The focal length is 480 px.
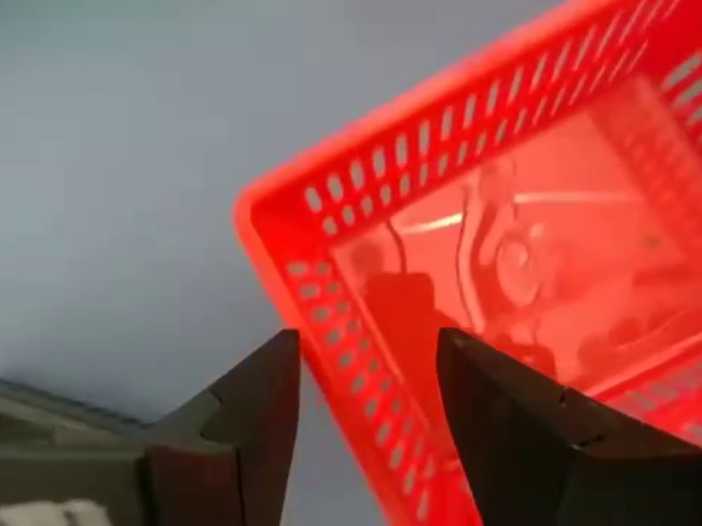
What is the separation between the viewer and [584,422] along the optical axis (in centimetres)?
6.5

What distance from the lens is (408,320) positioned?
173 millimetres

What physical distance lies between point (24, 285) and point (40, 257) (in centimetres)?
1.4

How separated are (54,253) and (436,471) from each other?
17.1 centimetres

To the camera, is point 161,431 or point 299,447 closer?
point 161,431

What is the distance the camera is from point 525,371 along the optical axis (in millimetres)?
83

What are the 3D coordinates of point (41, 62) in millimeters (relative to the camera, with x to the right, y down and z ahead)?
(-134, -87, 196)

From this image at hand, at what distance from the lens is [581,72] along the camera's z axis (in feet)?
0.495

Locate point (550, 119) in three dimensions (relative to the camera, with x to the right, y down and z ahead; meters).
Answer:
(0.070, -0.050, 0.171)

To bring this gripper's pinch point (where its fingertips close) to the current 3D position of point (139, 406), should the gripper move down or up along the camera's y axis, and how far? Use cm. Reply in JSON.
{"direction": "down", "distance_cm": 3.7}

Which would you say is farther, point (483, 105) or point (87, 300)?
point (87, 300)

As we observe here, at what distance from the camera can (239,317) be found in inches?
7.12

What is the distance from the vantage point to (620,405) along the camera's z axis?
167mm

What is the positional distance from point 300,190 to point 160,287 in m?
0.090

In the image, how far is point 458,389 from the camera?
0.307 feet

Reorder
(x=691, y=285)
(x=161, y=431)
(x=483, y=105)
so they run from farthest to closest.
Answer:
1. (x=691, y=285)
2. (x=483, y=105)
3. (x=161, y=431)

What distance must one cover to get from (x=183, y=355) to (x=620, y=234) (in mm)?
167

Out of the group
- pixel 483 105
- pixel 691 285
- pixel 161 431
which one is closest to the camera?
pixel 161 431

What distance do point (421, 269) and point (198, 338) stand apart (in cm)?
9.0

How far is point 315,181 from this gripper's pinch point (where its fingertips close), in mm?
47

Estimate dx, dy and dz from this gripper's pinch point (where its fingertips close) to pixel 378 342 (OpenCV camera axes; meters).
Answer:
(0.006, 0.009, 0.062)

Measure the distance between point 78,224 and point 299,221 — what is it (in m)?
0.107

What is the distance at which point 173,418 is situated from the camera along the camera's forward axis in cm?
6.3

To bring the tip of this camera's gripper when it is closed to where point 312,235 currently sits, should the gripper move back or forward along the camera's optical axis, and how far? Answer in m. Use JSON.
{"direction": "forward", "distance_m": 0.050}

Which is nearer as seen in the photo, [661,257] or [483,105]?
[483,105]

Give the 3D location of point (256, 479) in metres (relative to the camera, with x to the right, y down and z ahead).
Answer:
(-0.013, 0.030, 0.065)

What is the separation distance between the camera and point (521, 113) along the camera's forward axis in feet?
0.508
